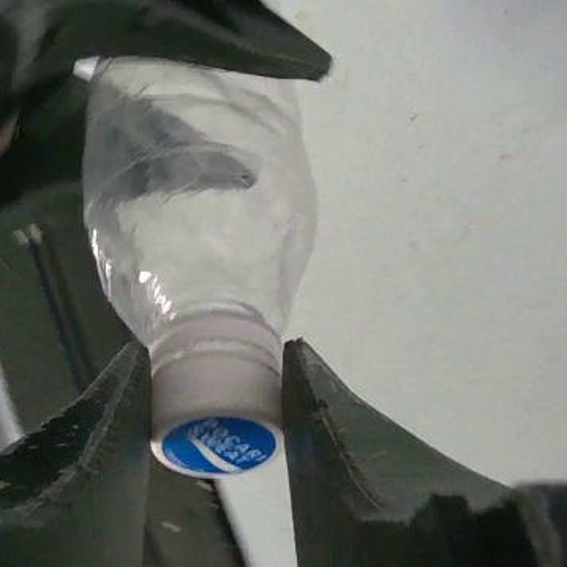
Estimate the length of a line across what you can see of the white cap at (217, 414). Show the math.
True size ~ 3.2 cm
Opposite edges: (217, 315), (217, 476)
Apparent size = 476 - 315 = 161 px
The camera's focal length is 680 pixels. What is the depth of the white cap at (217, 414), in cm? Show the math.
Depth = focal length * true size / apparent size = 680 * 3.2 / 161 = 13.5 cm
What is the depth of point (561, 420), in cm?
31.4
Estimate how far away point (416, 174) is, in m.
0.357
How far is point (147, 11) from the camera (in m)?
0.175
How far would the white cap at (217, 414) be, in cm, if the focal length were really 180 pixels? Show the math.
Depth = focal length * true size / apparent size = 180 * 3.2 / 161 = 3.6 cm
